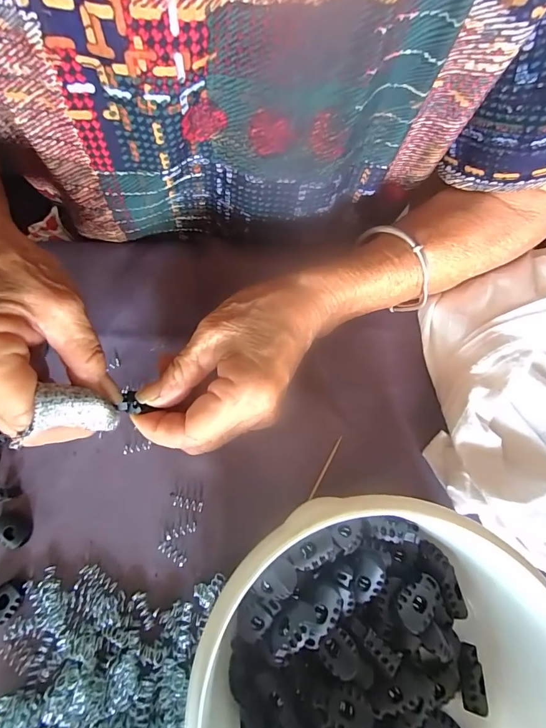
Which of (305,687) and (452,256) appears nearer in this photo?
(305,687)

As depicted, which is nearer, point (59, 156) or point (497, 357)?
point (59, 156)

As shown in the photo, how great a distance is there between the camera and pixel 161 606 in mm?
226

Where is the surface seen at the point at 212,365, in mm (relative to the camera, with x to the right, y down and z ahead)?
(-34, 0, 205)

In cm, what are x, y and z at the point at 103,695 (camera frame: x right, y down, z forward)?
(-9.0, 17.2, 20.5)

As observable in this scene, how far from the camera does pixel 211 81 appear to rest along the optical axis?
0.556 feet

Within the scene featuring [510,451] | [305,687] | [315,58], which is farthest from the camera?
[510,451]

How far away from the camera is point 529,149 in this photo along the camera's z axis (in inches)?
8.10

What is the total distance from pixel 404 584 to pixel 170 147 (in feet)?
0.86

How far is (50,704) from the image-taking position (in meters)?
0.20

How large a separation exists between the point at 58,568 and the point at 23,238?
192 millimetres

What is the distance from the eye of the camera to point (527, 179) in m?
0.22

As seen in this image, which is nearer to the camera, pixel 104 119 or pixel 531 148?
pixel 104 119

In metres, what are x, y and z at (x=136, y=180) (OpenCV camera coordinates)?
(-0.083, -0.111, 0.215)

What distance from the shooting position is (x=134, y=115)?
0.18 meters

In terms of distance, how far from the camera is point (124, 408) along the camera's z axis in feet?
0.67

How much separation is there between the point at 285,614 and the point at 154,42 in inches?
10.20

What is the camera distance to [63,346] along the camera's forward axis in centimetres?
18.2

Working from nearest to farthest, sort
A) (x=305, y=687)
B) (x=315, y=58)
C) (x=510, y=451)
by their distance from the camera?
(x=315, y=58) → (x=305, y=687) → (x=510, y=451)

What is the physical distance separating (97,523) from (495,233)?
11.94 inches

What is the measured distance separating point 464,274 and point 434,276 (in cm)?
2.2

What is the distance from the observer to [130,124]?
0.18m

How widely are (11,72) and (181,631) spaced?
304 millimetres
